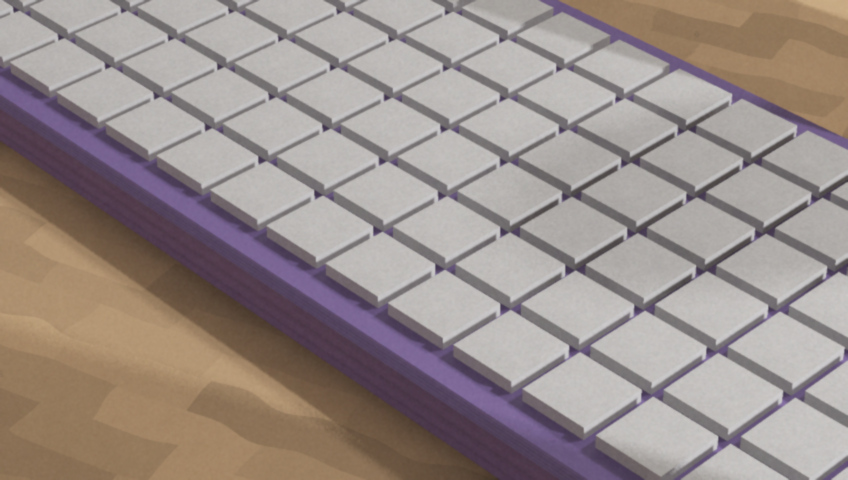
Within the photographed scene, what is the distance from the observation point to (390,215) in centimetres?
45.8

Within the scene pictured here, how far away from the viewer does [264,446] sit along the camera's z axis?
1.389 ft

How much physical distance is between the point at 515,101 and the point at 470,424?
0.11 meters

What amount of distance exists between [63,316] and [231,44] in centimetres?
9.2

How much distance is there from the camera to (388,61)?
510mm

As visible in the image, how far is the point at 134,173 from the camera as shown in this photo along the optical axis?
1.567 ft

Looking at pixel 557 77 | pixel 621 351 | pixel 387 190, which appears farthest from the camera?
pixel 557 77

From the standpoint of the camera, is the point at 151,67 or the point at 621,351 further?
the point at 151,67

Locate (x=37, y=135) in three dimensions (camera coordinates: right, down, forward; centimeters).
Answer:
(-8.9, -2.4, 49.6)

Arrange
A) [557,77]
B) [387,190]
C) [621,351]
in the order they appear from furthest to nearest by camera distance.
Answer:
[557,77] > [387,190] > [621,351]

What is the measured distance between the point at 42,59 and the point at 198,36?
3.8 centimetres

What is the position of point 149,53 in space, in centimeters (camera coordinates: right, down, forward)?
(-6.6, -4.5, 51.4)

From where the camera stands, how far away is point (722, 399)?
16.02 inches

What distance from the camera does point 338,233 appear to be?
0.45 m

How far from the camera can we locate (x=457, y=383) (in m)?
0.42

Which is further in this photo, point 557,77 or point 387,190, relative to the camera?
point 557,77

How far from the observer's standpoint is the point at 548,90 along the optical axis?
1.635 ft

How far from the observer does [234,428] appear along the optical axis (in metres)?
0.43

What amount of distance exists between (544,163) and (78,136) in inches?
4.22

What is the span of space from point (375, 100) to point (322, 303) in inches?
2.98

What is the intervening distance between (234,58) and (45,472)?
134 mm

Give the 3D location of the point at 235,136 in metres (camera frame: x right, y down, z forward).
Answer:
(-0.043, -0.023, 0.487)

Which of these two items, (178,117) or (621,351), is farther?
(178,117)
